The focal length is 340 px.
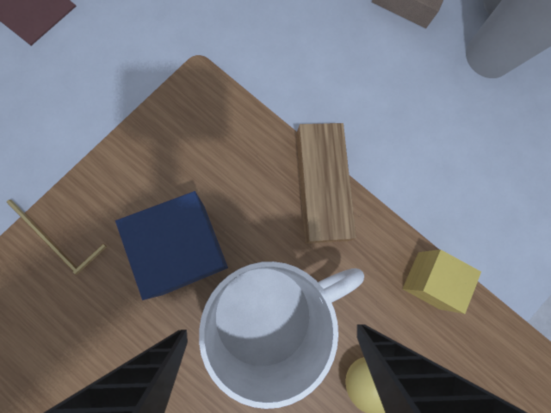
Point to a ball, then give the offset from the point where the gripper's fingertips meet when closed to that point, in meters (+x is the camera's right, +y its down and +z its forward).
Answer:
(362,388), offset (0.065, 0.081, 0.112)

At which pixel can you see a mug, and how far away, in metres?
(272,332), 0.282 metres

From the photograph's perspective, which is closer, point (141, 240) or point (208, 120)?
point (141, 240)

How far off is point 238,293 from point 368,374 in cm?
11.7

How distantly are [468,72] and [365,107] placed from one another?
0.119m

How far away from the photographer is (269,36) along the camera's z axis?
34.1 centimetres

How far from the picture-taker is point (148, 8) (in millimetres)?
336

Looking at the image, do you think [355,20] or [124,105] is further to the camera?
[355,20]

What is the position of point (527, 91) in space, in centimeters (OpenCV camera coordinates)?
(25.9, -11.8, 35.4)

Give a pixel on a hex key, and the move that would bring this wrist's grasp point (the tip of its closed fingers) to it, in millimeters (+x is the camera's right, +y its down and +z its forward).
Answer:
(52, 244), offset (-181, -20, 143)

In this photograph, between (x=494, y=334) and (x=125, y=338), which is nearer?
(x=125, y=338)

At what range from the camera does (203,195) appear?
30.3 cm

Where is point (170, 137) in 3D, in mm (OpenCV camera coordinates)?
(-94, -63, 311)

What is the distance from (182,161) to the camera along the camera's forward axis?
307 millimetres

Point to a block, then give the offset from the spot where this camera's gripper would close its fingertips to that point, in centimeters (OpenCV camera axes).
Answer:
(170, 245), offset (-7.0, -2.4, 9.8)

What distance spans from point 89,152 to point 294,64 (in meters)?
0.207

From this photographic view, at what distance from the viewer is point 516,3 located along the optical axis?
0.280 m

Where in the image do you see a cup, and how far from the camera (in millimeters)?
(510, 37), 299 millimeters

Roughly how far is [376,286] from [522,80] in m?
0.267

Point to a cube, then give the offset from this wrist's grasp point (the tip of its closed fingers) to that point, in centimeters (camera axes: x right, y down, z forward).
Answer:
(442, 280), offset (13.1, 0.7, 13.1)

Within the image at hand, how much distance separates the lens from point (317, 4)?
13.90 inches

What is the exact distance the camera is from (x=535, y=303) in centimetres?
31.2

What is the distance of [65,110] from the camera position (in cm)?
30.9
